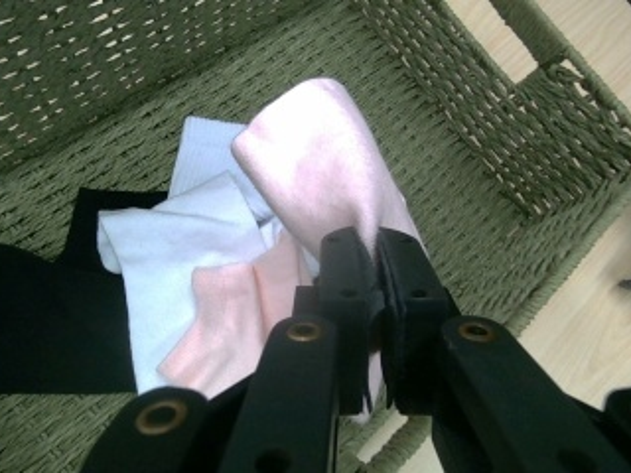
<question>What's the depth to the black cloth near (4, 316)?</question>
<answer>The camera is 23.1 centimetres from the black cloth near (4, 316).</answer>
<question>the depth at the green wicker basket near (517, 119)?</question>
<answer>That's 29.1 centimetres.</answer>
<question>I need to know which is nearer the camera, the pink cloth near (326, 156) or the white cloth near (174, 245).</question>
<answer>The pink cloth is nearer.</answer>
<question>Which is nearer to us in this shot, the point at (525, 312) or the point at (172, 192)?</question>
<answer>The point at (525, 312), I think.</answer>
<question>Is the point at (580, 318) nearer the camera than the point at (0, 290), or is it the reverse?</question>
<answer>It's the point at (0, 290).</answer>
